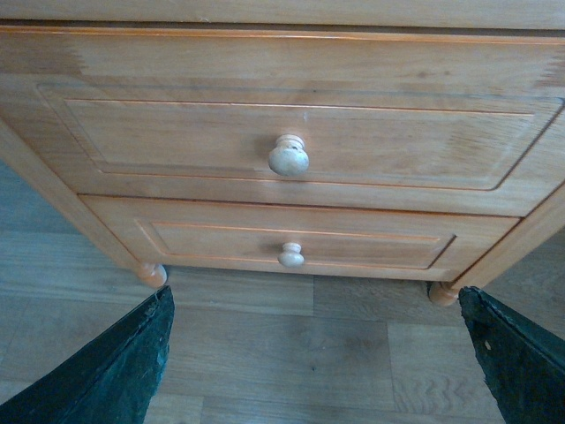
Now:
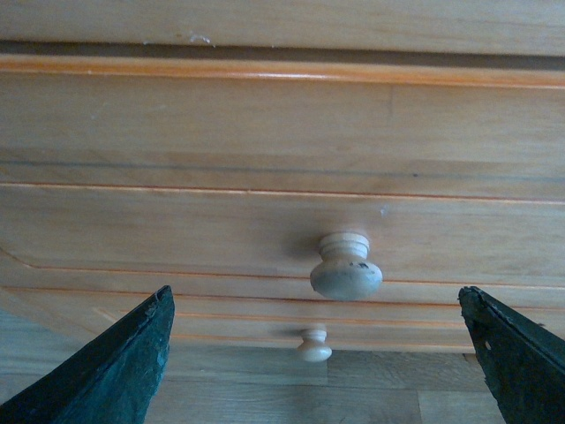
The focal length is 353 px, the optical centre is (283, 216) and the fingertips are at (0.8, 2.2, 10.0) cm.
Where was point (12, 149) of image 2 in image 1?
[114, 77]
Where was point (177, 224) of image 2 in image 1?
[193, 130]
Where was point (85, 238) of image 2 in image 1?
[139, 142]
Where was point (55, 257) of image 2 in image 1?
[118, 161]
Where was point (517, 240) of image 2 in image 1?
[390, 140]
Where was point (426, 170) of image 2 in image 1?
[318, 87]
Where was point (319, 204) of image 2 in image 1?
[269, 112]
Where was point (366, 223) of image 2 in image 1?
[298, 127]
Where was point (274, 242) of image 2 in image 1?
[250, 144]
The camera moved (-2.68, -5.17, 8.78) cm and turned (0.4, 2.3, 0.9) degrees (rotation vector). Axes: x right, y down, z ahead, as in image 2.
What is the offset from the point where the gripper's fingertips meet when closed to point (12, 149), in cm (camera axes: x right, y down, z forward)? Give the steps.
Match in image 1: (114, 77)
Lens distortion: small
With the camera's turn undone = (114, 77) rotated by (-0.4, -2.3, -0.9) degrees = (95, 80)
Shift in x = 95 − 12 = 83 px
Pixels from centre = 95 − 283 = -188 px
Depth = (focal length × move right − pixels from centre × move ahead) ÷ shift = (353 × (-2.68) − (-188) × 8.78) ÷ 83 = (-946.04 − (-1650.64)) ÷ 83 = 704.6 ÷ 83 = 8.5 cm
Right of the camera = (x − centre x) × depth ÷ focal length = (12 − 283) × 8.5 ÷ 353 = -6.5 cm
Down from the camera = (y − centre y) × depth ÷ focal length = (149 − 216) × 8.5 ÷ 353 = -1.6 cm
From the fingertips = (right, down, depth) − fingertips = (-6.5, -1.6, 8.5) − (0.8, 2.2, 10.0) = (-7.3, -3.8, -1.5) cm
Between the fingers? no
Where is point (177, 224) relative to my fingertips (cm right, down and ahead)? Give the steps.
Match in image 1: (193, 130)
Lens distortion: small
With the camera's turn undone = (193, 130) rotated by (-0.4, -2.3, -0.9) degrees = (177, 133)
Shift in y = 133 − 224 = -91 px
Pixels from centre = 133 − 216 = -83 px
Depth = (focal length × move down − pixels from centre × move ahead) ÷ shift = (353 × (-5.17) − (-83) × 8.78) ÷ (-91) = (-1825.01 − (-728.74)) ÷ (-91) = -1096.27 ÷ (-91) = 12.0 cm
Right of the camera = (x − centre x) × depth ÷ focal length = (177 − 283) × 12.0 ÷ 353 = -3.6 cm
Down from the camera = (y − centre y) × depth ÷ focal length = (224 − 216) × 12.0 ÷ 353 = 0.3 cm
From the fingertips = (right, down, depth) − fingertips = (-3.6, 0.3, 12.0) − (0.8, 2.2, 10.0) = (-4.4, -1.9, 2.0) cm
Between the fingers? no
